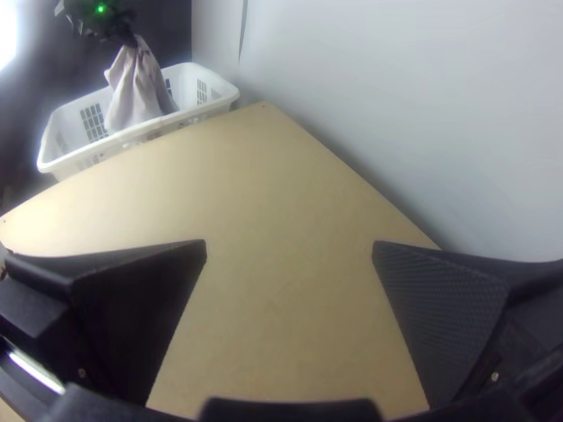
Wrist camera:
The depth at the spot at pixel [162, 67] is 1.235 m.
The depth at the pale grey garment seen at [136, 90] is 0.500 m.
The depth at the spot at pixel [209, 188] is 0.477 m.
The depth at the spot at pixel [243, 109] is 0.639 m.
The depth at the spot at pixel [138, 316] is 0.063 m.
The depth at the spot at pixel [221, 86] is 0.679 m.
Looking through the camera, the spot at pixel [438, 310] is about 0.064 m away.
Seen from the camera, the spot at pixel [319, 231] lies at a depth of 0.450 m.
